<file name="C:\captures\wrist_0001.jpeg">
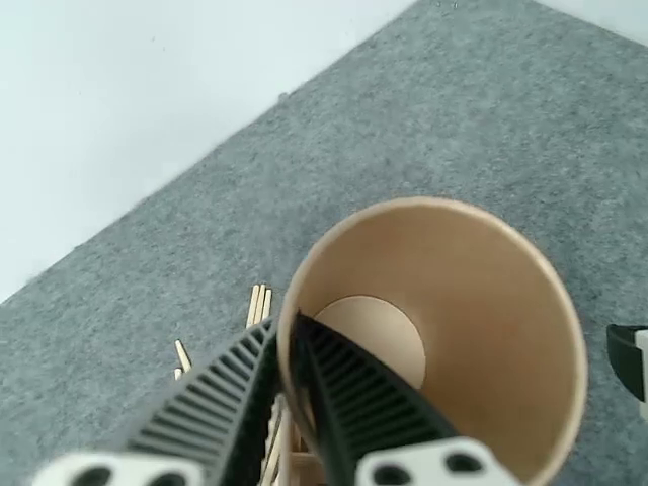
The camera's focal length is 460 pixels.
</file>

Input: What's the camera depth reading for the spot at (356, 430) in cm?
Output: Approximately 8.6cm.
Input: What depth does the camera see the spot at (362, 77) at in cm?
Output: Approximately 42.5cm.
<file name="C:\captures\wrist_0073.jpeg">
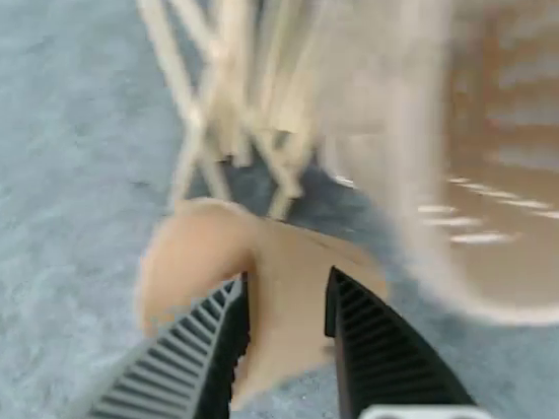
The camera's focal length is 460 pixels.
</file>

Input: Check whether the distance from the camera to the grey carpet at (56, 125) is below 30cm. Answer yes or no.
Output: Yes.
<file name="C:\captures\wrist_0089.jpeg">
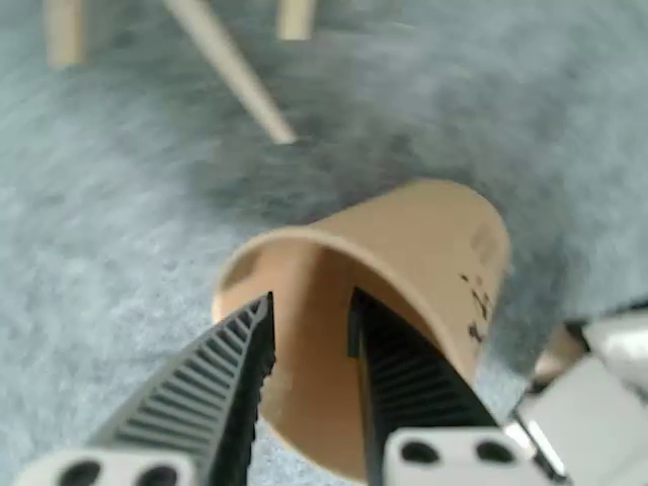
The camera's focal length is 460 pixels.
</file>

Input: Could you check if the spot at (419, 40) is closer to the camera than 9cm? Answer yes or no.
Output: No.
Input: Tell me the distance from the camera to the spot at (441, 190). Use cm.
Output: Approximately 16.3cm.
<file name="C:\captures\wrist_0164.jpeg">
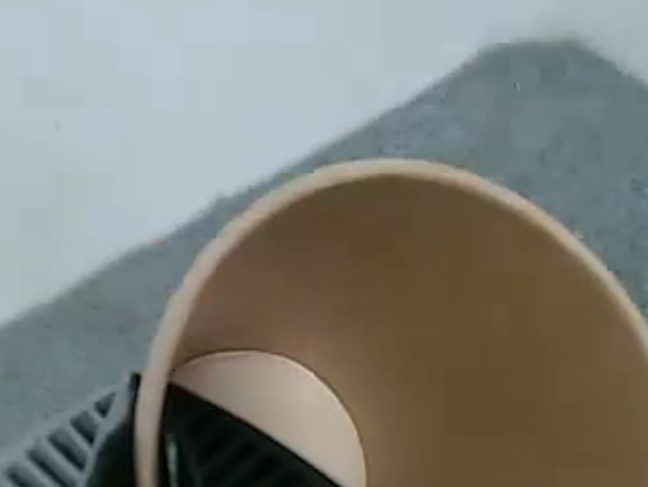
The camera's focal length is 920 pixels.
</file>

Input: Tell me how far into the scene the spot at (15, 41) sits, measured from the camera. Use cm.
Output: Approximately 47.5cm.
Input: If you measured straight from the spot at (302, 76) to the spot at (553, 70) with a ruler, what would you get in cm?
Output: Approximately 14.8cm.
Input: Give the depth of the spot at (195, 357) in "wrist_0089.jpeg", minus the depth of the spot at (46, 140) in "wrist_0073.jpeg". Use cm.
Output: -11.5cm.
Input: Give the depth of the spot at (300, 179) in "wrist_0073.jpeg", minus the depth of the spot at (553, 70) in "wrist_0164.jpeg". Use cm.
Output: -36.2cm.
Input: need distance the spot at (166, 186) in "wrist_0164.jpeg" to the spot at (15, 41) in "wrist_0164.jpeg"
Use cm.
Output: Approximately 11.9cm.
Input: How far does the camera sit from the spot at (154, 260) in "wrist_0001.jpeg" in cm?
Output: Approximately 36.4cm.
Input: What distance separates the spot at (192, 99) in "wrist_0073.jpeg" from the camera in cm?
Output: Approximately 19.9cm.
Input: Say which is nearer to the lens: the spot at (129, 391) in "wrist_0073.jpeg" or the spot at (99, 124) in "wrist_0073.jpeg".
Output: The spot at (129, 391) in "wrist_0073.jpeg".
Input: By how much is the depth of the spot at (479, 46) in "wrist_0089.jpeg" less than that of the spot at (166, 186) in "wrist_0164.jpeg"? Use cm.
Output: 38.9cm.
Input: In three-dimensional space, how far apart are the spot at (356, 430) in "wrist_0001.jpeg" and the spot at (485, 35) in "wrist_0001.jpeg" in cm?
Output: Approximately 45.0cm.
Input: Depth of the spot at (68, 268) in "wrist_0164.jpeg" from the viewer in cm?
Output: Approximately 52.2cm.
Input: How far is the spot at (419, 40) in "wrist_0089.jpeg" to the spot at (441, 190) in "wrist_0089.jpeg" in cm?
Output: Approximately 5.0cm.
